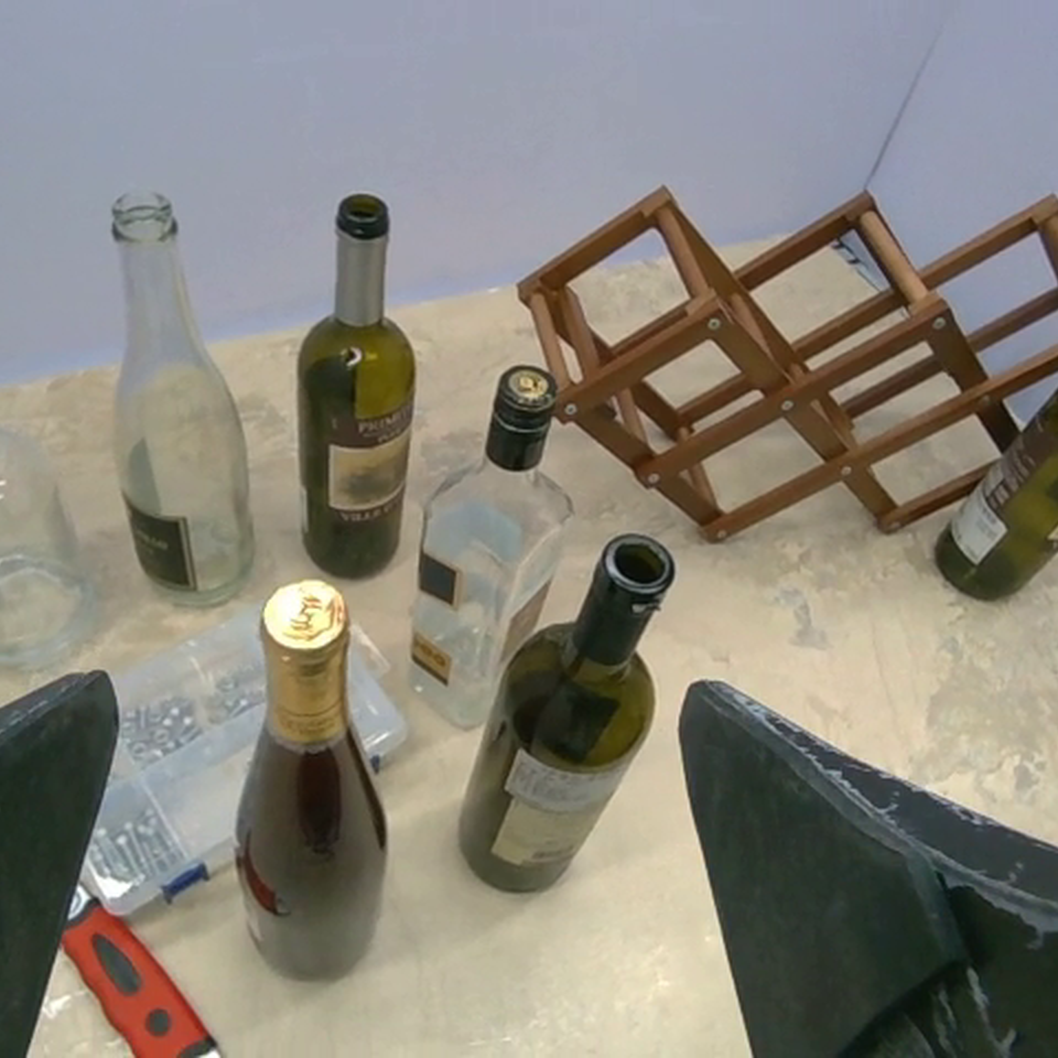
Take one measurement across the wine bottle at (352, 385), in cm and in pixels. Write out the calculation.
Real size ≈ 7.0 cm
Endpoints: (298, 385), (413, 385)
Size in pixels = 413 − 298 = 115 px
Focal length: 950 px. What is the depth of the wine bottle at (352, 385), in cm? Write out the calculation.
Distance = focal length × real size / size in pixels = 950 × 7.0 / 115 = 57.8 cm
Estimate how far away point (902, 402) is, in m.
0.895
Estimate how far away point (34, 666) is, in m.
0.633
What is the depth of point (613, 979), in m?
0.554
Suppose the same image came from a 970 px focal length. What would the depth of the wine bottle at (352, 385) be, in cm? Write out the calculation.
Distance = focal length × real size / size in pixels = 970 × 7.0 / 115 = 59.0 cm
